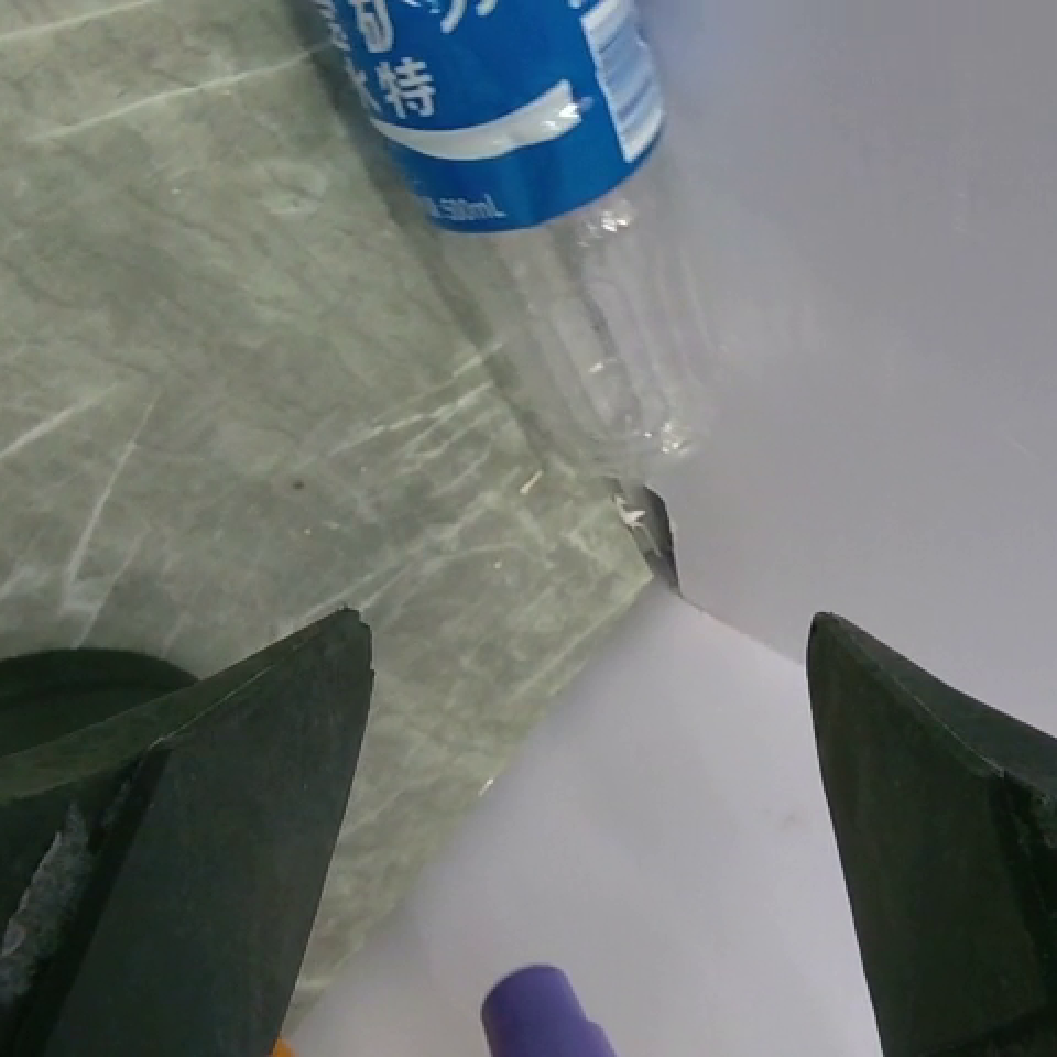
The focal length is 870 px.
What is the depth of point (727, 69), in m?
0.197
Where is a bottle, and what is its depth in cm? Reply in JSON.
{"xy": [518, 109], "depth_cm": 17.9}
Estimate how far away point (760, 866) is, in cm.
36.3
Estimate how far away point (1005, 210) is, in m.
0.179
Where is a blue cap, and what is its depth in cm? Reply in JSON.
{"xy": [534, 1014], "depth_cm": 21.5}
